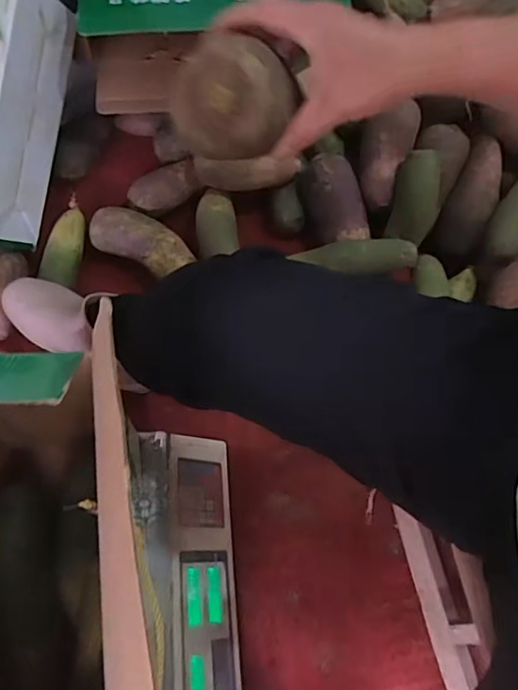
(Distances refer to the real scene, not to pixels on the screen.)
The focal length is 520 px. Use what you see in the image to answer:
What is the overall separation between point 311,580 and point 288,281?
17.67 inches

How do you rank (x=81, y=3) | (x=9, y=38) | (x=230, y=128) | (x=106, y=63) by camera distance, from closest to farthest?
(x=230, y=128) → (x=9, y=38) → (x=81, y=3) → (x=106, y=63)

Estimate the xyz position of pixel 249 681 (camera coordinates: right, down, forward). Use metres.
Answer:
(-0.014, 0.378, 0.614)

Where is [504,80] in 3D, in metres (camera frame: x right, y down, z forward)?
(0.155, -0.171, 0.348)

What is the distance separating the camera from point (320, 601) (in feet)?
2.156

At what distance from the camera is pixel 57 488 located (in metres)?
0.553

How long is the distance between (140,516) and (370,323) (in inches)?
13.79

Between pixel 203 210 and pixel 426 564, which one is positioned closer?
pixel 426 564

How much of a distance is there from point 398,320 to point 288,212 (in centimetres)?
49.9

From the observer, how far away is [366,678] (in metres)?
0.627

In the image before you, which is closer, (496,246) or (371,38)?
(371,38)

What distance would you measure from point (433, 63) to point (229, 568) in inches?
22.10

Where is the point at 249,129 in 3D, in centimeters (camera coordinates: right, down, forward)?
(-0.7, -13.7, 32.9)

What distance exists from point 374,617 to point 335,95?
0.582m

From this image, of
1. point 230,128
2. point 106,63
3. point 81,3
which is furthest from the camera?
point 106,63

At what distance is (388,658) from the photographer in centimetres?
63.6

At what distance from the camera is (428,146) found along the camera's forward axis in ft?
2.461

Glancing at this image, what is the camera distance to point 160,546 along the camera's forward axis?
56.8 centimetres

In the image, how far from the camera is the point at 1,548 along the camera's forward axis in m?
0.481

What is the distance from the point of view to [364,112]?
349mm

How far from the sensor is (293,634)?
640mm

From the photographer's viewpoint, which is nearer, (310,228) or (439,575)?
(439,575)

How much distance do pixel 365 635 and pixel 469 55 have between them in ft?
1.980
